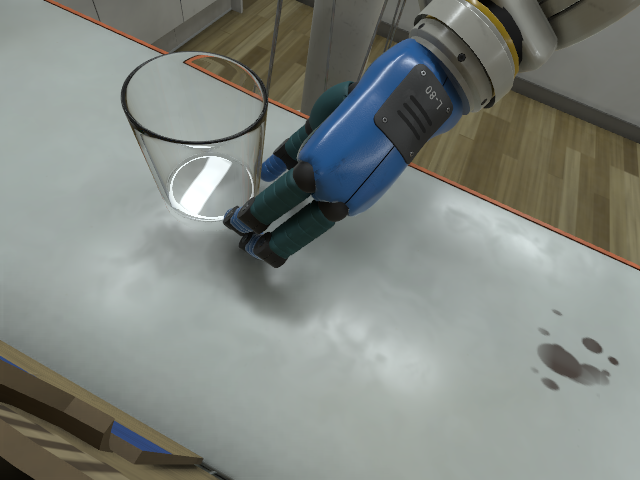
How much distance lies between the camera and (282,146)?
257 millimetres

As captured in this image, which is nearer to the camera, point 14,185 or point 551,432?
point 551,432

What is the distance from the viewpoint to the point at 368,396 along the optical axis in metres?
0.222

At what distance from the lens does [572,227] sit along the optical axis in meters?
1.608

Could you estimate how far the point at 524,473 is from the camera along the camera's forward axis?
21.3cm

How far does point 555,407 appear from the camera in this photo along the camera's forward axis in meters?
0.237

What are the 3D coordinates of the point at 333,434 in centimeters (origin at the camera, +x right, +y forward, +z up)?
(0.8, 20.8, -11.2)

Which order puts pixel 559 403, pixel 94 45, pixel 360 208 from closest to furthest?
pixel 360 208
pixel 559 403
pixel 94 45

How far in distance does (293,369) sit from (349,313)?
0.053 meters

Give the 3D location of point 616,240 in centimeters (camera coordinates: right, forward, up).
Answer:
(132.2, 160.9, -0.2)

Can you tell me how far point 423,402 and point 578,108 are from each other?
95.33 inches

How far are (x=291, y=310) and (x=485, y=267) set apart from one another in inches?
6.25

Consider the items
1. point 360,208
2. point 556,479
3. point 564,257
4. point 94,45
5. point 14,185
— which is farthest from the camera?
point 94,45

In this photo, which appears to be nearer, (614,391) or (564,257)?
(614,391)

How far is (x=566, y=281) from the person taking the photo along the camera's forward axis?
0.292 meters

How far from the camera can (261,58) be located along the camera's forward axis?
6.207 ft

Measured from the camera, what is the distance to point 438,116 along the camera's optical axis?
191mm

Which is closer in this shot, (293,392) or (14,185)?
(293,392)

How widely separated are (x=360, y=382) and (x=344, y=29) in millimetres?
865

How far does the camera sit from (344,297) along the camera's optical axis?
25.4 cm

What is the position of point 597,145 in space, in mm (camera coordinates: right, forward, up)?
(1505, 1957, 513)

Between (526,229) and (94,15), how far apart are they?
5.187 feet

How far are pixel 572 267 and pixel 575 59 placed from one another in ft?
7.060
